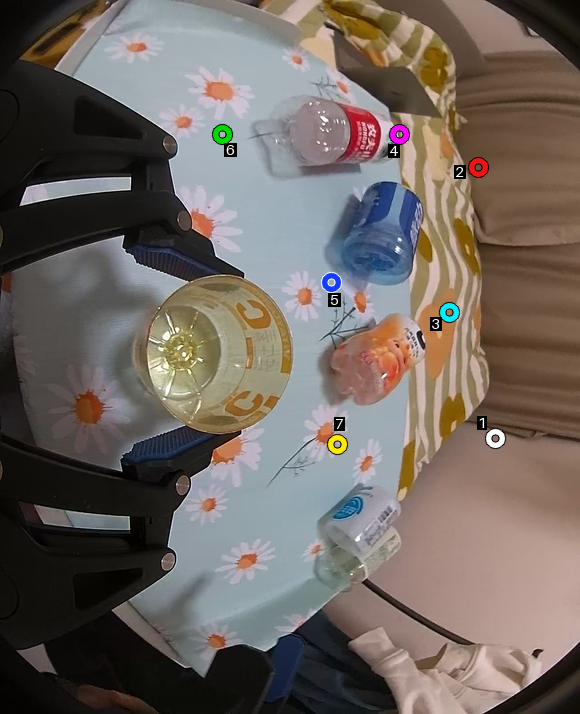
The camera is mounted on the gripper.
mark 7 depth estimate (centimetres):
27.2
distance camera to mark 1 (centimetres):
111.9
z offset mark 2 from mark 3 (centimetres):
14.4
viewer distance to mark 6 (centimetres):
15.0
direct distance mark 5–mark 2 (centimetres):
148.1
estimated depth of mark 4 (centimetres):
62.7
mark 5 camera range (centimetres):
23.8
